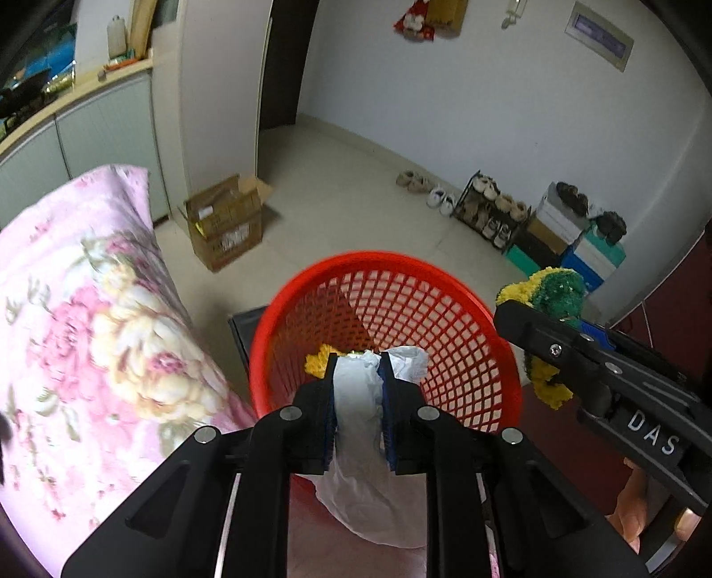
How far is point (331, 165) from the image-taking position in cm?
160.0

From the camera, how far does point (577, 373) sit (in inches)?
2.55

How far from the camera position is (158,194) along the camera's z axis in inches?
35.71

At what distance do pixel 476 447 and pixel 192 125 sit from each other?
3.144 feet

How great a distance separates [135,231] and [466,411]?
354mm

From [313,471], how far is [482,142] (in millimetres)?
1778

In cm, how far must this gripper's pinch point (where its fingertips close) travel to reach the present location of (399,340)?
17.8

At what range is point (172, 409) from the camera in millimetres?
110

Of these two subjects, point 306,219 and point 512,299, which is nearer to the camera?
point 512,299

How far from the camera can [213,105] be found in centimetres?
62.3

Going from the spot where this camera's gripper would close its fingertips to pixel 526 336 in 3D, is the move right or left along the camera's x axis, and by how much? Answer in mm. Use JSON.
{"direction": "right", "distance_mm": 71}

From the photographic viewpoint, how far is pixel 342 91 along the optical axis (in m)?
1.61

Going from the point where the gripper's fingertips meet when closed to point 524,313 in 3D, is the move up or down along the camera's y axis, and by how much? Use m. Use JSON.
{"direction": "up", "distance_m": 0.027}

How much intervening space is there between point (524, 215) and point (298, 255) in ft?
4.00

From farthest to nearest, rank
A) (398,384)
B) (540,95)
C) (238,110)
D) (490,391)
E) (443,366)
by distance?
(540,95) → (238,110) → (443,366) → (490,391) → (398,384)

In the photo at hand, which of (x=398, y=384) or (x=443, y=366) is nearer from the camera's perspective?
(x=398, y=384)

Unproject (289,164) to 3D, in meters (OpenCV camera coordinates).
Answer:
(-0.403, -0.801, 1.507)

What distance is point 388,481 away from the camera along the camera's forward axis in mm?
84

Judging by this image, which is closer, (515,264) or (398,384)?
(398,384)

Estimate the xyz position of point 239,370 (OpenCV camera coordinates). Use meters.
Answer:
(-0.359, 0.233, 0.779)

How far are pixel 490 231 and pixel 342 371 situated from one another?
5.168ft

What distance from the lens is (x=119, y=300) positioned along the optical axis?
5.16 inches

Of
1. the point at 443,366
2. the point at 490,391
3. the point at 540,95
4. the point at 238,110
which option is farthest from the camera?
the point at 540,95

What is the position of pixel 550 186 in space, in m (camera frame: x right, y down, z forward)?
(1.098, -0.610, 1.166)

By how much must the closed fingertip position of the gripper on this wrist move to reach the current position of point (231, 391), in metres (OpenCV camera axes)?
(-0.078, 0.026, 0.024)

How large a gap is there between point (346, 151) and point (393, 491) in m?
2.01

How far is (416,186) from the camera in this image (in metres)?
1.56
